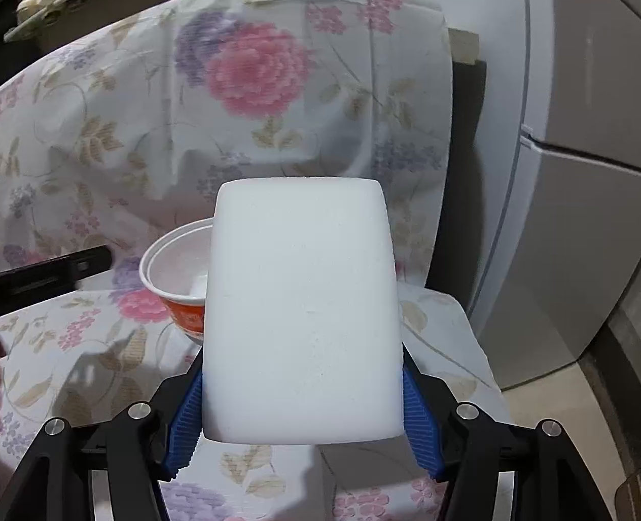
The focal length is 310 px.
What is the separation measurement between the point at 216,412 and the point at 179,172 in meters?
0.29

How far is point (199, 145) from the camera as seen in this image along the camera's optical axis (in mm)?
300

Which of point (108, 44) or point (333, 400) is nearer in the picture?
point (333, 400)

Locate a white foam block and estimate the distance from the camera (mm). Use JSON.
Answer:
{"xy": [301, 309], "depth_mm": 102}

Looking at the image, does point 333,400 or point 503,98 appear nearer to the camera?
point 333,400

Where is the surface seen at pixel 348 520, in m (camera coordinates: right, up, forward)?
(0.021, -0.163, 0.146)

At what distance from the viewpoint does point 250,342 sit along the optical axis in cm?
9.6

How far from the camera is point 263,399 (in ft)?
0.29

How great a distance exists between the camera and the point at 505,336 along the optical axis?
19.82 inches

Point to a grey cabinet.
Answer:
(603, 228)

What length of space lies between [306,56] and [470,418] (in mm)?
327

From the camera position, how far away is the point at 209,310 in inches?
3.94

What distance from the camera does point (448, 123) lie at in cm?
28.8

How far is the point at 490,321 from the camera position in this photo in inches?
18.25

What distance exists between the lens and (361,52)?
0.27 m

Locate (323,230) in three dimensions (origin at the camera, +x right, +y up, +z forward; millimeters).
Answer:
(1, 11, 113)

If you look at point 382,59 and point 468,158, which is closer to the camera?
point 382,59

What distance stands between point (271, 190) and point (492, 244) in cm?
43.3

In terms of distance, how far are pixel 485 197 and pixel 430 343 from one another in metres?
0.30
